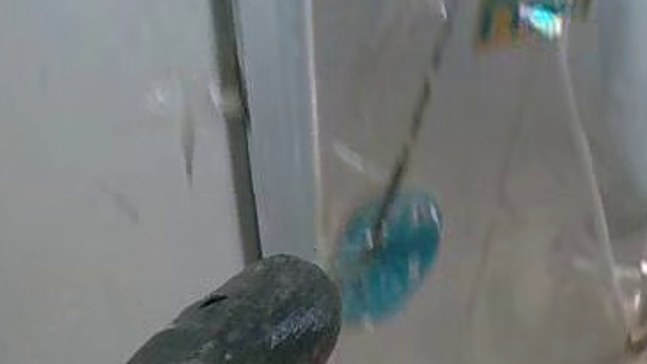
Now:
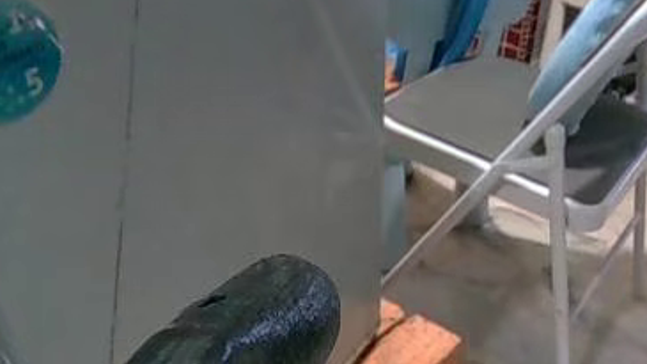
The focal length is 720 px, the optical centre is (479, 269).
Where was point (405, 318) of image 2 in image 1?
out of view
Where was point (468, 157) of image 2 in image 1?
out of view
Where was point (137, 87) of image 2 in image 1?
[483, 264]
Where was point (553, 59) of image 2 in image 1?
out of view
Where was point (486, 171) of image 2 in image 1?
out of view
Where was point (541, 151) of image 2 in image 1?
out of view
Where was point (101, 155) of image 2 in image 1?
[443, 337]
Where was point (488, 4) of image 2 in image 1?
out of view
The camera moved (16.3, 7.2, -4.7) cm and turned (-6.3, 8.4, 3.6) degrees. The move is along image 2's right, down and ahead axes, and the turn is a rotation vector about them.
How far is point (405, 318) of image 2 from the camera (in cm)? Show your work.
Match in image 1: out of view, so can't triangulate
Depth ≈ 104.0 cm
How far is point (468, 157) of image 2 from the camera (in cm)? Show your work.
Match in image 1: out of view, so can't triangulate
Depth ≈ 100.8 cm
